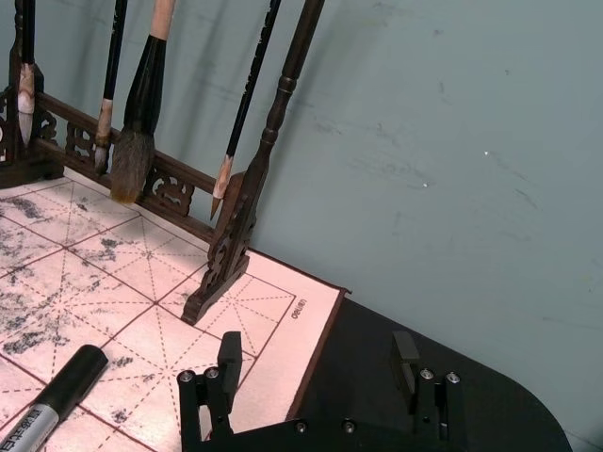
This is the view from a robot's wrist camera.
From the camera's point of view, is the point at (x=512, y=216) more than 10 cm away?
Yes.
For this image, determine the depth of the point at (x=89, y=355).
23.7 cm or so.
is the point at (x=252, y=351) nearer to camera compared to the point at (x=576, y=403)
Yes.
